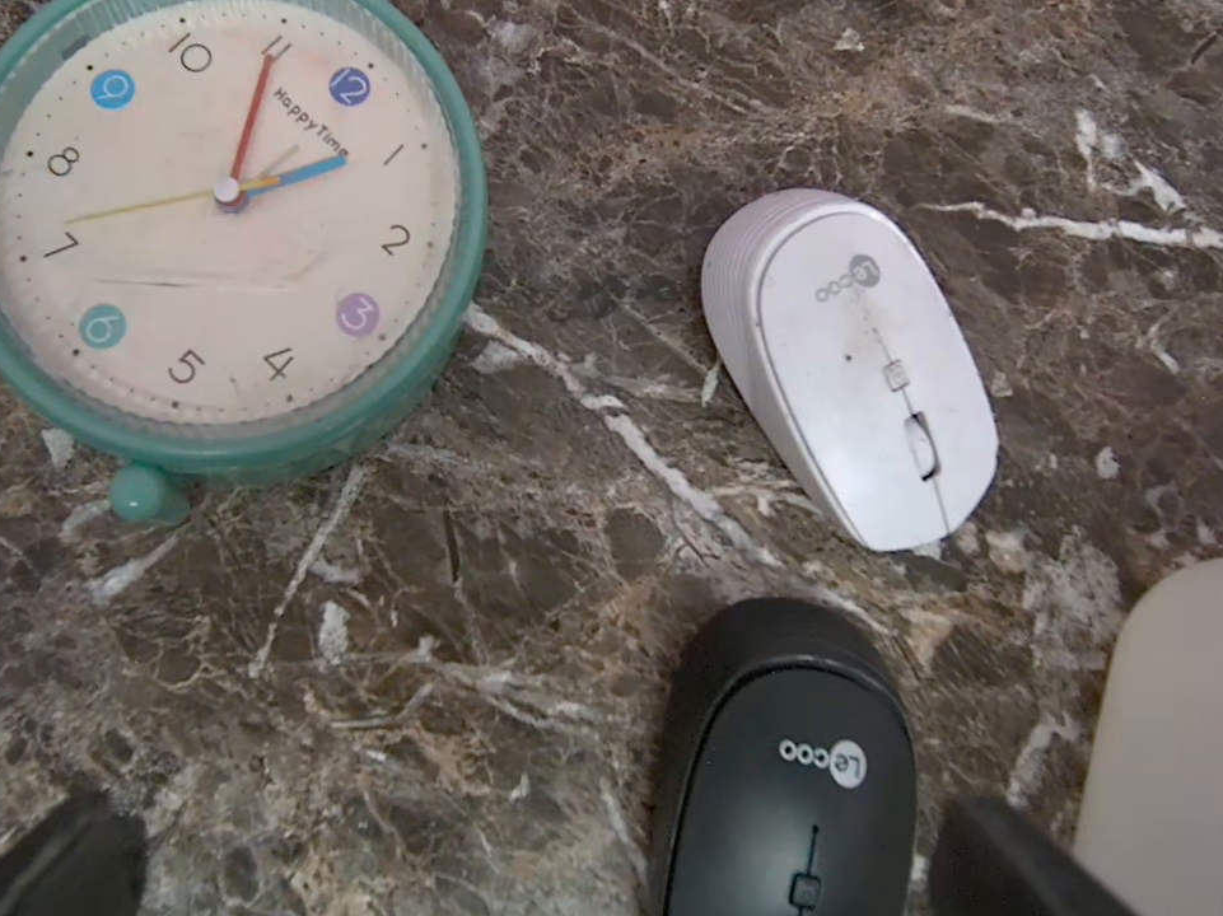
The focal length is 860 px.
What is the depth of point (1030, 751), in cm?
22.9
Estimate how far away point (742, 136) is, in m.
0.27
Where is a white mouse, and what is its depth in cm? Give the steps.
Location: (830, 316)
Edge pixels: (756, 201), (953, 528)
Span in the image = sqrt((953 - 756)^2 + (528 - 201)^2) = 382 px
True span: about 9.7 cm
Distance = focal length * true span / span in the image = 860 * 9.7 / 382 = 21.8 cm
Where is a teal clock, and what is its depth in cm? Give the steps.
Location: (210, 252)
Edge pixels: (28, 22), (403, 413)
Span in the image = sqrt((403 - 28)^2 + (413 - 22)^2) = 542 px
True span: about 12.6 cm
Distance = focal length * true span / span in the image = 860 * 12.6 / 542 = 20.0 cm
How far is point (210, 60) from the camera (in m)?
0.22
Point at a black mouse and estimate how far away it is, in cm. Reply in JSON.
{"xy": [787, 783], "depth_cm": 19.0}
